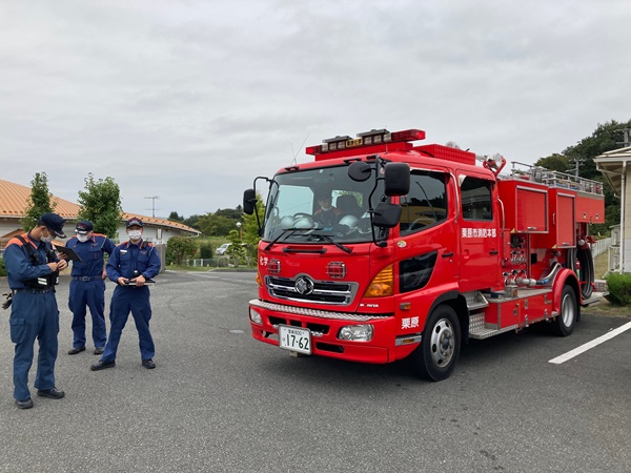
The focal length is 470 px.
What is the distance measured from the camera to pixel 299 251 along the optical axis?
15.8 feet

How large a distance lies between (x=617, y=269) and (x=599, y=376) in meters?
9.54

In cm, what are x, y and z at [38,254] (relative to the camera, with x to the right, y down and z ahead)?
(-267, 18, 450)

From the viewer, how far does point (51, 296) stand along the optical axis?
4555mm

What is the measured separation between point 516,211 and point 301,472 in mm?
4696

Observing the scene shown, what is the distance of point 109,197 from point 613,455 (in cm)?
1994

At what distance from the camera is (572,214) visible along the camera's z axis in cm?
773

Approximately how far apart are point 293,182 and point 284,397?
236 cm

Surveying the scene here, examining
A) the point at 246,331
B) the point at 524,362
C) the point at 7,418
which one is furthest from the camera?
the point at 246,331

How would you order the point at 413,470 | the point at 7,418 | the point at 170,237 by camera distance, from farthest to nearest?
the point at 170,237, the point at 7,418, the point at 413,470

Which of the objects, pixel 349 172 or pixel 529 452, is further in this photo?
pixel 349 172

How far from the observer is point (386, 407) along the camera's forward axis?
4.28 metres

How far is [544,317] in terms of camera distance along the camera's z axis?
21.9ft

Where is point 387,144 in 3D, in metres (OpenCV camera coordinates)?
(0.83, -1.06, 5.36)

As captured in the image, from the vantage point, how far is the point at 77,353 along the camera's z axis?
624 cm

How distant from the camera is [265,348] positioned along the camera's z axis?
6445 mm

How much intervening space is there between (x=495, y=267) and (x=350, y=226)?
93.0 inches

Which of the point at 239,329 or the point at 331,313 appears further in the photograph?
the point at 239,329

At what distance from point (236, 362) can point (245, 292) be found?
7.45 m

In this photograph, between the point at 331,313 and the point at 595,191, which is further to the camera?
the point at 595,191

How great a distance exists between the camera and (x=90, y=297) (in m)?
6.22

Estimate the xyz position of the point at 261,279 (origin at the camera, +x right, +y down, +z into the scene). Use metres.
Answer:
(-0.62, 0.49, 5.38)

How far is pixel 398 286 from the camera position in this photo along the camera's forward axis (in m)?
4.50
